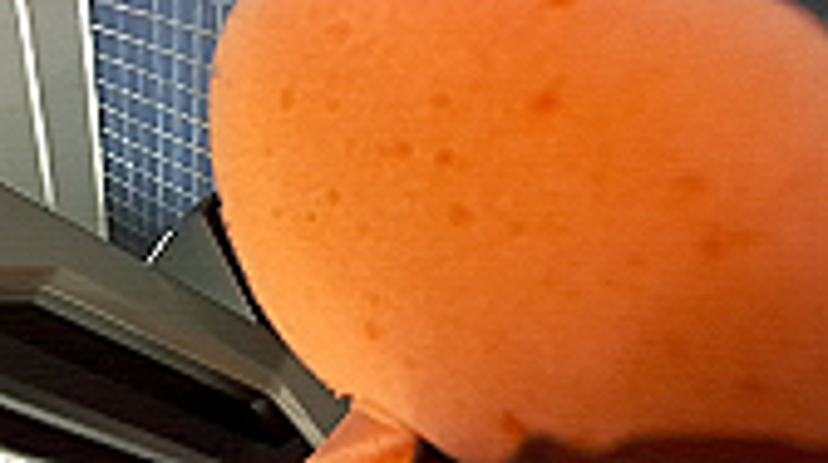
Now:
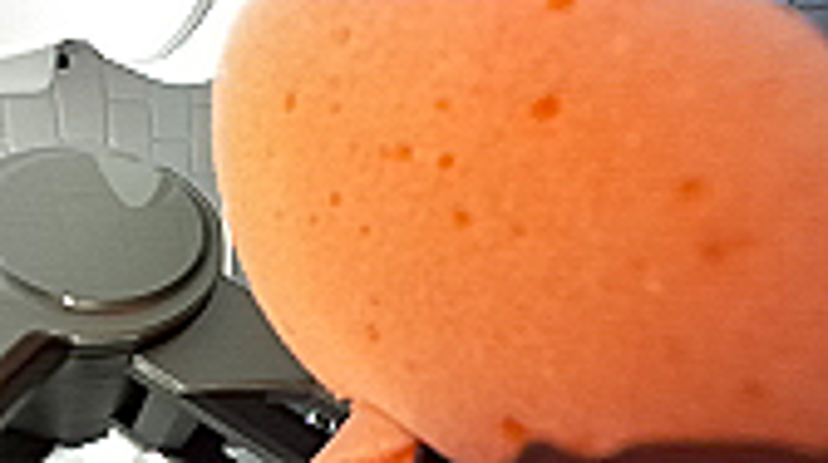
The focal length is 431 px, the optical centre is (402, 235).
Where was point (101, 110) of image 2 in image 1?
out of view
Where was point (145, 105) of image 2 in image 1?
out of view
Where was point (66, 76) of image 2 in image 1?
out of view
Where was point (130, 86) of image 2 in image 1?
out of view
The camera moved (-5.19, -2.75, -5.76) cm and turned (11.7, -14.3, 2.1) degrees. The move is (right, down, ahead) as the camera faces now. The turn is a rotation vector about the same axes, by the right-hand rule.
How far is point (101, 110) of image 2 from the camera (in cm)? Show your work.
In image 1: out of view, so can't triangulate
Depth by eye ~ 80.5 cm
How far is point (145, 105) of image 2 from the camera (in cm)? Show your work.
In image 1: out of view, so can't triangulate
Depth by eye ~ 85.8 cm
